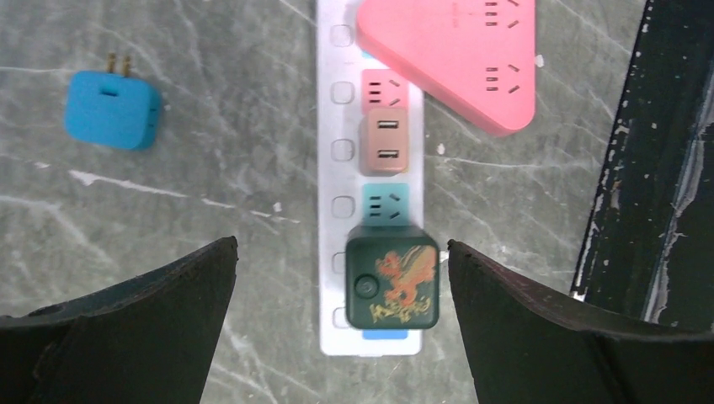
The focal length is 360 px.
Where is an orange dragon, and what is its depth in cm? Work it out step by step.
Location: (392, 279)
Edges: (404, 254), (413, 303)
Apparent size = √((413 - 404)² + (303 - 254)²) = 50 px
Actual size ≈ 3.0 cm
Distance from the camera = focal length · actual size / apparent size = 360 · 3.0 / 50 = 21.6 cm
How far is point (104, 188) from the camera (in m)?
0.302
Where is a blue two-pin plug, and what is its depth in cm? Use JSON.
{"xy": [112, 108], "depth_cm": 28.2}
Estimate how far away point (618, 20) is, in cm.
29.1
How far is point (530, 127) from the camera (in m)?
0.297
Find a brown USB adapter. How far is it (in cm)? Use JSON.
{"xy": [385, 141], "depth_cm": 22.2}
